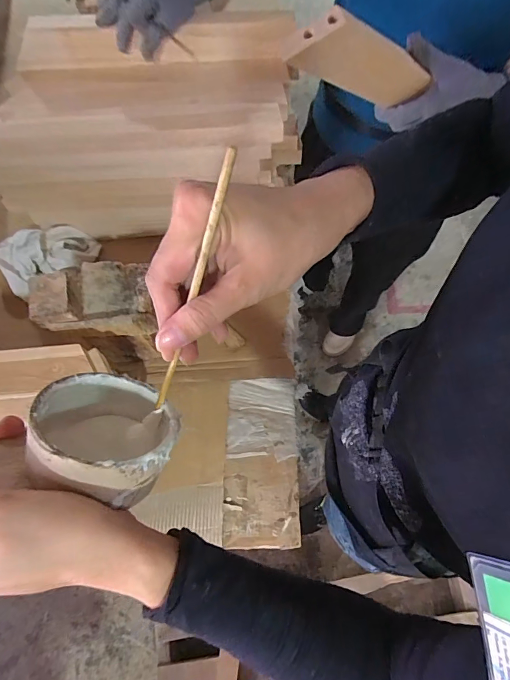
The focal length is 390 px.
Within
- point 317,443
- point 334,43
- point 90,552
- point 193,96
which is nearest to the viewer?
point 90,552

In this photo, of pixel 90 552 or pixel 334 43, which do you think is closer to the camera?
pixel 90 552

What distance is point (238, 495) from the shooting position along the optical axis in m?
0.622

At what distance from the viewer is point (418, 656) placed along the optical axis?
0.207m

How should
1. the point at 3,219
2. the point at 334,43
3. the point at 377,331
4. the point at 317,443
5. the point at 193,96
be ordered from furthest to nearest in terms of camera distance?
the point at 377,331 > the point at 317,443 > the point at 3,219 > the point at 193,96 > the point at 334,43

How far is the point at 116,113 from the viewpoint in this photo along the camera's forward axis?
0.663 meters

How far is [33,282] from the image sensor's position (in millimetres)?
593

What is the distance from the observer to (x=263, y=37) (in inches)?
27.24

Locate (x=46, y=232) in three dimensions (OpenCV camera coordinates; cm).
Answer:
(-37.8, -18.0, 79.0)

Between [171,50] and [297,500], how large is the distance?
2.389ft

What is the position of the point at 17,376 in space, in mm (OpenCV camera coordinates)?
(-301, 57, 519)

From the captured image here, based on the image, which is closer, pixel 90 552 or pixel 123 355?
pixel 90 552

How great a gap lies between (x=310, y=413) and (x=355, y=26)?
3.490 feet

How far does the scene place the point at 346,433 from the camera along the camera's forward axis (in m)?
0.428

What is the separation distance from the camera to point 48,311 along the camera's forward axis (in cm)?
57.7

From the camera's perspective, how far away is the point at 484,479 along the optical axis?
18.1 cm

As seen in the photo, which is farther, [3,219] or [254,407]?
[3,219]

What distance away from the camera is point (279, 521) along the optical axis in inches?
23.45

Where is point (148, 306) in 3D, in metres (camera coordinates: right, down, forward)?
(-0.155, -0.037, 0.610)

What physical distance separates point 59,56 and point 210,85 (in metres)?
0.228

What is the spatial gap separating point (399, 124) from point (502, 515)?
0.537 meters

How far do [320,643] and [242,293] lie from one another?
226 millimetres

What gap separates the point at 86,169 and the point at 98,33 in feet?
0.590
